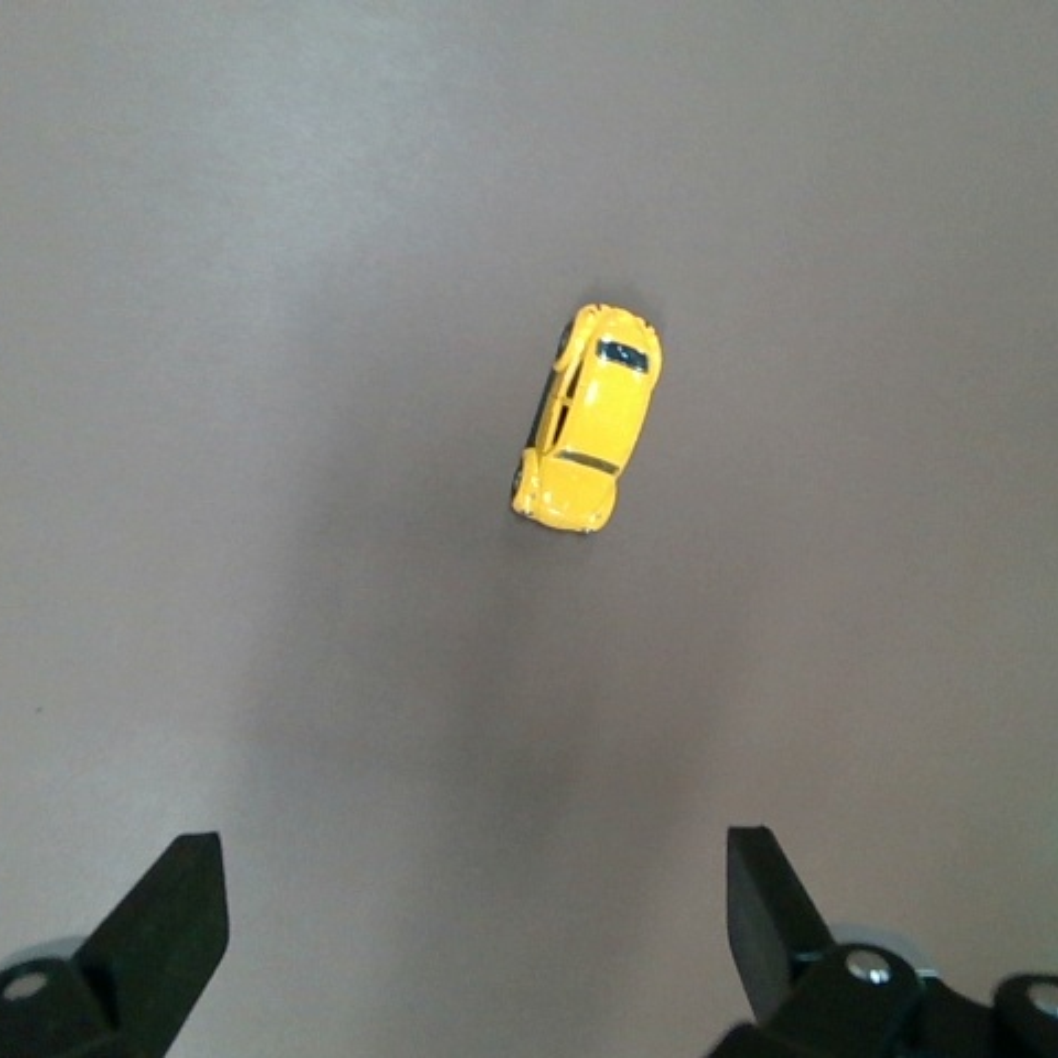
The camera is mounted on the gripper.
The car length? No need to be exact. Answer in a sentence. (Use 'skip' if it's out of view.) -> Measured along its longest side, the car is about 11 centimeters.
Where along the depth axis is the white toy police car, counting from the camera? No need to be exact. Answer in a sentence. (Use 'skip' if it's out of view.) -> skip
